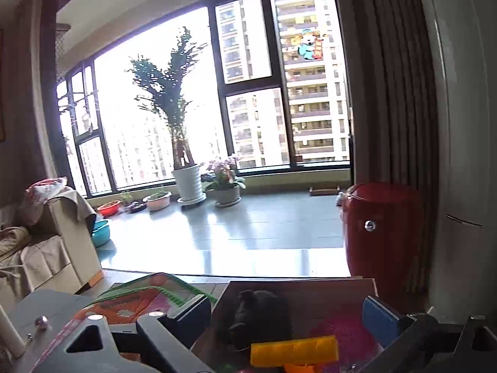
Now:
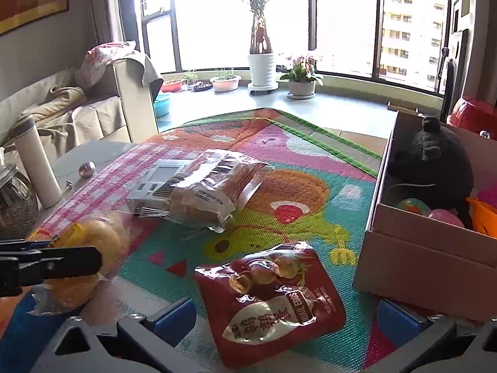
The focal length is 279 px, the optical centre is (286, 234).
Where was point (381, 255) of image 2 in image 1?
out of view
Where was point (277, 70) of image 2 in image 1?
[202, 180]
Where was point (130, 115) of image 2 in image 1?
[72, 252]
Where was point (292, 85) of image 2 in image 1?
[217, 194]
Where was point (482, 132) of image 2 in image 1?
[367, 223]
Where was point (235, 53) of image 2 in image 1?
[162, 167]
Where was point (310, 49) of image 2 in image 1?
[228, 153]
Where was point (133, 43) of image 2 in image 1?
[64, 179]
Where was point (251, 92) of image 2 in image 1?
[182, 208]
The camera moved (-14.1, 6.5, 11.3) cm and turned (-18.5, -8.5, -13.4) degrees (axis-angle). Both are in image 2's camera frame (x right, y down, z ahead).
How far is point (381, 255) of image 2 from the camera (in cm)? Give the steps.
Match in image 1: out of view, so can't triangulate
Estimated depth ≈ 15.1 cm
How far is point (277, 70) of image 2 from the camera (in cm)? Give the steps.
Match in image 1: (202, 180)
Lens distortion: too large to triangulate
Estimated depth ≈ 257.3 cm
